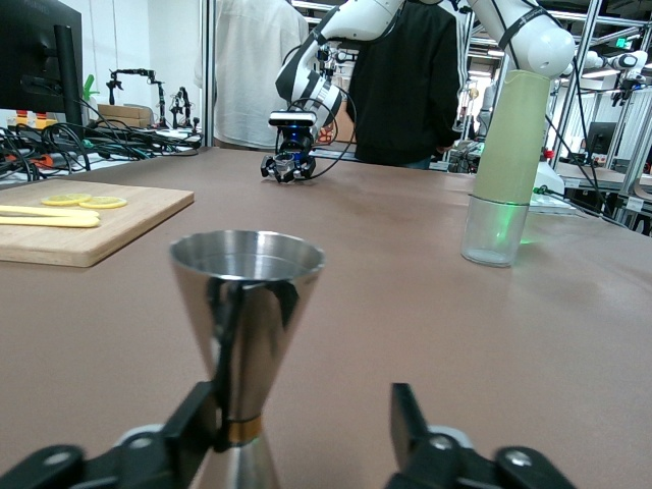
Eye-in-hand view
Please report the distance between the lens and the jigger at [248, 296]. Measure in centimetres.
10.5cm
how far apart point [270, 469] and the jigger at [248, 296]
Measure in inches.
3.7in
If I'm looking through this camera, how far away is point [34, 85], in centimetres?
105.4cm
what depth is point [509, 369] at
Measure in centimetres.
28.2cm
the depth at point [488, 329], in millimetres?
338mm
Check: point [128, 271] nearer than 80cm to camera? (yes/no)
Yes
